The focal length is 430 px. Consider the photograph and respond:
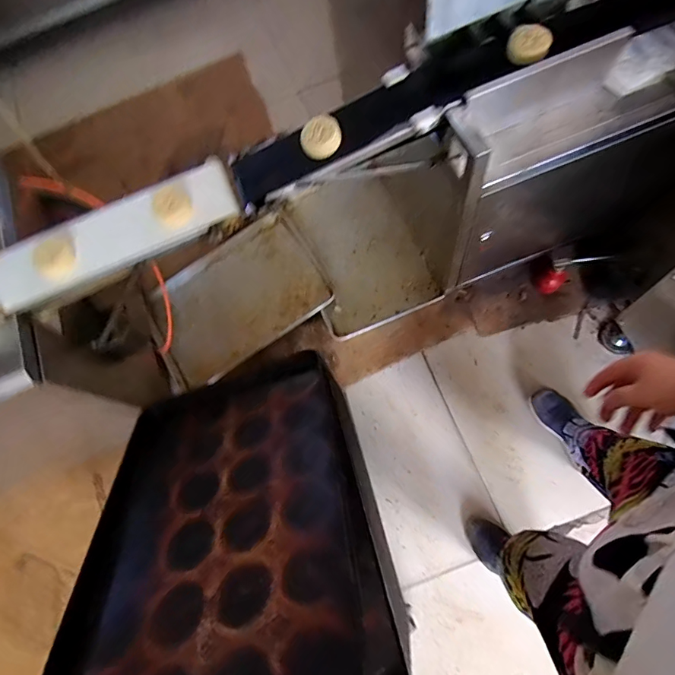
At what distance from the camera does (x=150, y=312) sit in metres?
1.46

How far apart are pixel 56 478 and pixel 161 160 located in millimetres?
1293

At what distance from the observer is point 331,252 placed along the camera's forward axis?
1.56m

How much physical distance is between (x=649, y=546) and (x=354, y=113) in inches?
30.07

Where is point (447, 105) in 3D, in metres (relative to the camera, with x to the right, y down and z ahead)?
(0.197, -0.417, 0.774)

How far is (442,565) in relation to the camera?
1.17m

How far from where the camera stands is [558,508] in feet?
3.82

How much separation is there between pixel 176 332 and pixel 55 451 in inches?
19.77

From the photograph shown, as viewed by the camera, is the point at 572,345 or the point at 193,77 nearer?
the point at 572,345

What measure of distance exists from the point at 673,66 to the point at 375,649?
119.0cm

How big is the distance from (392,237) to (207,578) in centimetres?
120.1

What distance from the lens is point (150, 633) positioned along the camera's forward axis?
1.752 feet

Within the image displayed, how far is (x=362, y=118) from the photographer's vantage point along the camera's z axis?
0.79 meters

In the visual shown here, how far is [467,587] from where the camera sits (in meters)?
1.15

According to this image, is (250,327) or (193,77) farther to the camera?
(193,77)

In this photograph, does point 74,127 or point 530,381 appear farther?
point 74,127

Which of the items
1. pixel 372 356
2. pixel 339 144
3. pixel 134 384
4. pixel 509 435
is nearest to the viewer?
pixel 339 144

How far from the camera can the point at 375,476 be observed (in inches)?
49.84

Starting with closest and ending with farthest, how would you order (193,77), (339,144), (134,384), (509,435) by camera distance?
(339,144)
(134,384)
(509,435)
(193,77)

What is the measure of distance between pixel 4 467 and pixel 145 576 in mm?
877

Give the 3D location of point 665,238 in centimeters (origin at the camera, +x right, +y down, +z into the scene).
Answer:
(104.5, -31.6, 137.3)

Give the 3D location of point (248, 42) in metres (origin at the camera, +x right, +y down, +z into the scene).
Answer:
(-0.459, -1.526, 2.232)

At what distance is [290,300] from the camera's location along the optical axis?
1.44m
